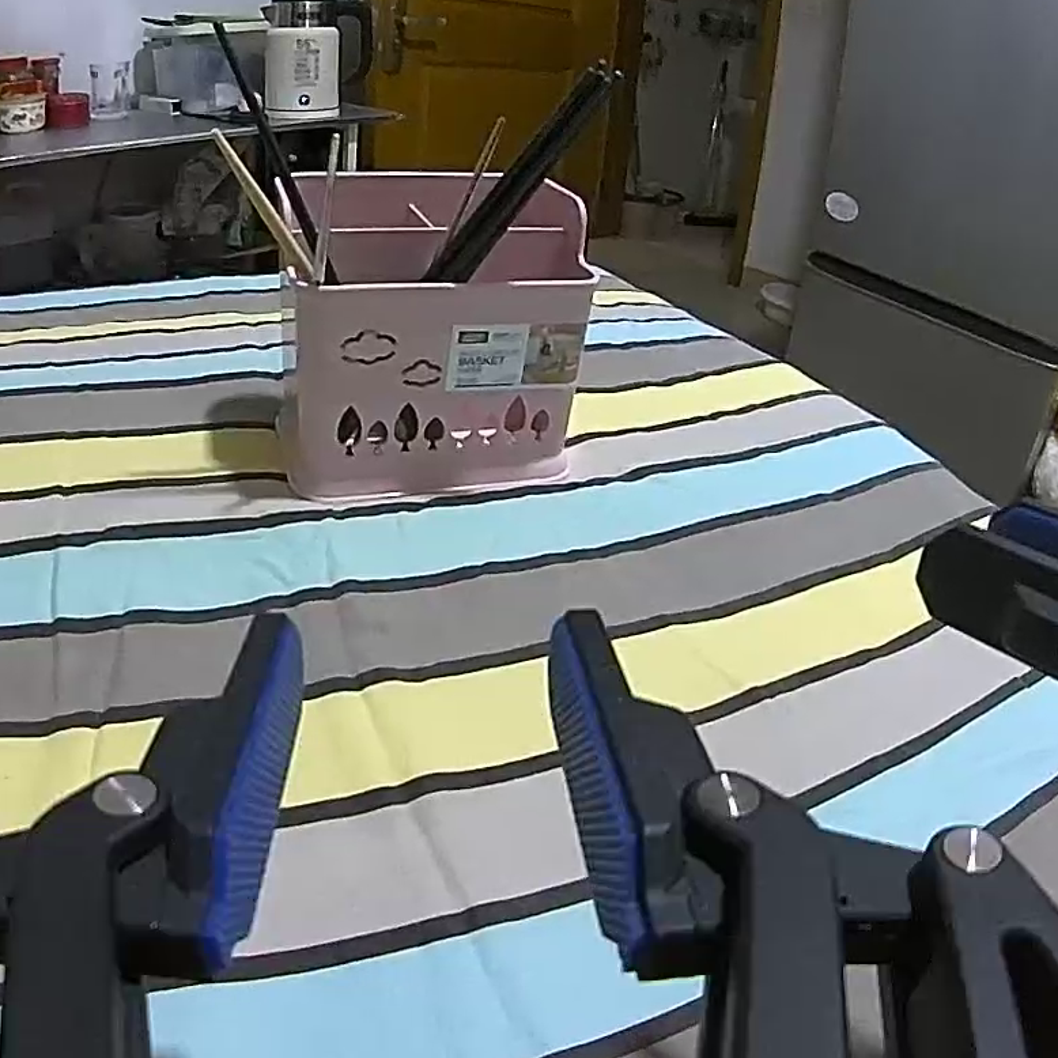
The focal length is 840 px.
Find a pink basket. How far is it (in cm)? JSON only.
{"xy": [420, 384], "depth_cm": 39.3}
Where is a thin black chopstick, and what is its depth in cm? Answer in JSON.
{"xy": [482, 230], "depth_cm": 36.0}
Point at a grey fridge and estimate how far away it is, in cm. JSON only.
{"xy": [987, 113], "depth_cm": 98.0}
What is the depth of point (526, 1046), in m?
0.175
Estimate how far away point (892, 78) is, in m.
1.079
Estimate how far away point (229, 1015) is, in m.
0.178
